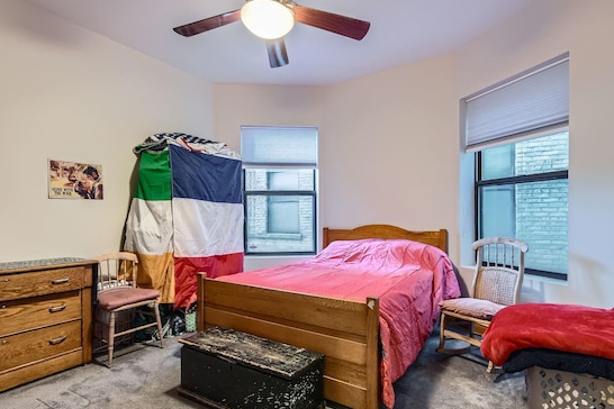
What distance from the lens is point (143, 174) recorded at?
303cm

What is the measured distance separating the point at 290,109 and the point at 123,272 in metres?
2.71

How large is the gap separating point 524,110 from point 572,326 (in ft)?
6.53

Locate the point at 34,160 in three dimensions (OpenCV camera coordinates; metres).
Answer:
(-2.17, -0.35, 2.49)

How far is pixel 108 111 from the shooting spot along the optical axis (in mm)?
3007

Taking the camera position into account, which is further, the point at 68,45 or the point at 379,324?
the point at 68,45

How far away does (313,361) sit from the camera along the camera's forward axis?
166cm

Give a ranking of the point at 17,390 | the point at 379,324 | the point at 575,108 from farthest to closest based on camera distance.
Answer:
the point at 575,108 → the point at 17,390 → the point at 379,324

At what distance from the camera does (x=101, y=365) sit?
234 centimetres

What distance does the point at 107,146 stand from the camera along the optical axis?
2993mm

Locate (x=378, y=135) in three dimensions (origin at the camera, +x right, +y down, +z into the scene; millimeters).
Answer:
(853, -825, 3866)

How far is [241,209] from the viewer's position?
373cm

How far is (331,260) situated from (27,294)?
2496 mm

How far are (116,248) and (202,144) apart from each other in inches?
53.6

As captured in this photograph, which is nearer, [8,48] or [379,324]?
[379,324]

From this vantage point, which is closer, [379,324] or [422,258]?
[379,324]

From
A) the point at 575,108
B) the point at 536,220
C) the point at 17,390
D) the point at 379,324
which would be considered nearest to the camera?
the point at 379,324

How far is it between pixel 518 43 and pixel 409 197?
1.66 metres

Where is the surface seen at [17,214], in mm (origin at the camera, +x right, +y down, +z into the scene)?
(-2214, 75, 2376)

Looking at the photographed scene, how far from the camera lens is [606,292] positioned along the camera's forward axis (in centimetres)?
210

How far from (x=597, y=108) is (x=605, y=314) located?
4.58ft

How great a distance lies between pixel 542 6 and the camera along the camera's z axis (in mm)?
2592

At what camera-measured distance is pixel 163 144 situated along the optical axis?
3027mm
